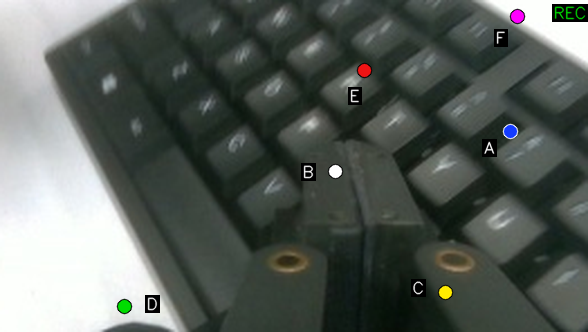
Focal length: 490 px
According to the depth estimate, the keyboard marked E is 5.8 inches from the camera.
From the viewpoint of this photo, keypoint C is 2.5 inches away.
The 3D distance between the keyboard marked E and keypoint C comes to 3.8 inches.
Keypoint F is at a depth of 6.8 inches.
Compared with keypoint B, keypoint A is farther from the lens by 1.3 inches.
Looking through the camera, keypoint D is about 5.6 inches away.
